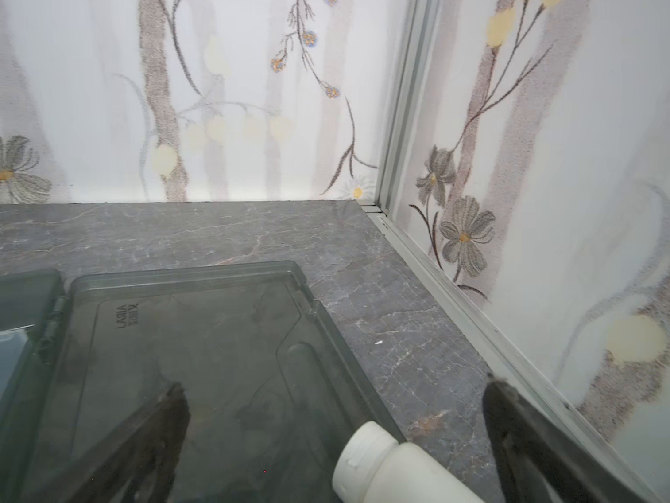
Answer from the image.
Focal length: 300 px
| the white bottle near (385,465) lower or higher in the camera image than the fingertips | lower |
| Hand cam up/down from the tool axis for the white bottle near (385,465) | down |
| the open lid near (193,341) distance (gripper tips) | 198 mm |
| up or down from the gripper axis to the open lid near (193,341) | down |
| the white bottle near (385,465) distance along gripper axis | 24 mm |
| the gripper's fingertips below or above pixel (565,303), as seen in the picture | below |
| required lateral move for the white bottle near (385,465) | right |
